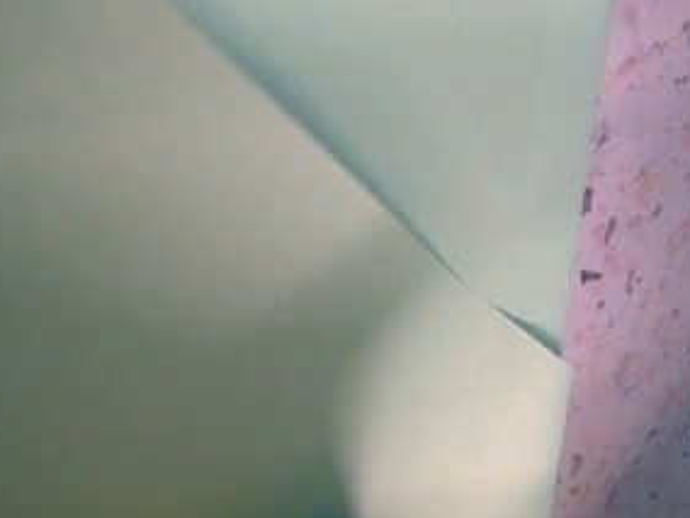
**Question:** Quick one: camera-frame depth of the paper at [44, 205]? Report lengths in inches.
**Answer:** 2.3 inches.

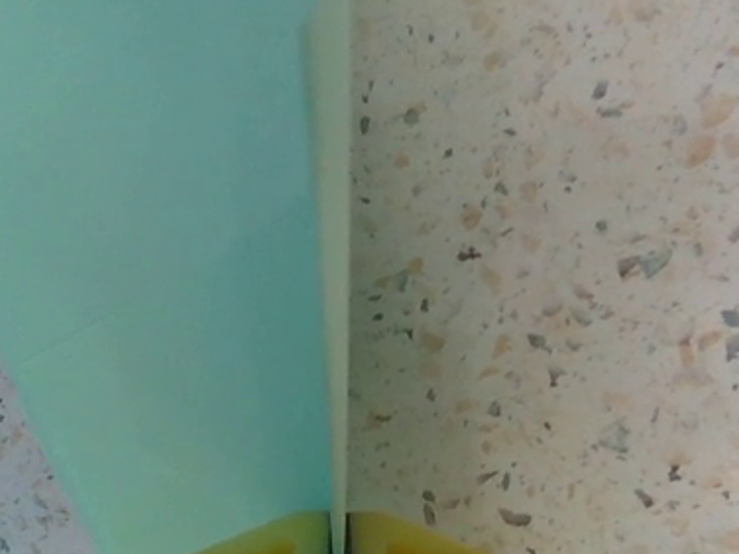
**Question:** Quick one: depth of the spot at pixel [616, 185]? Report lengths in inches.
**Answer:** 3.8 inches.

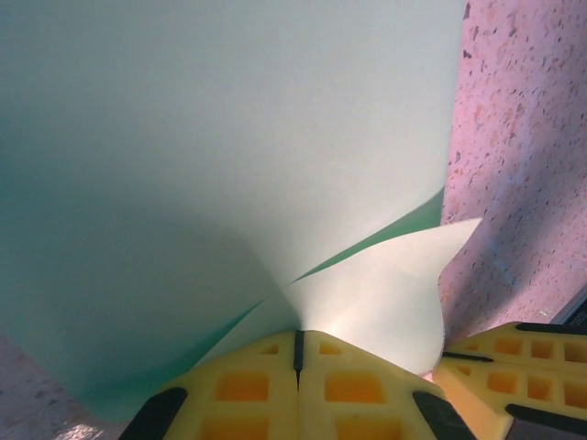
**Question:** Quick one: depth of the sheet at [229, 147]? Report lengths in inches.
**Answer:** 2.4 inches.

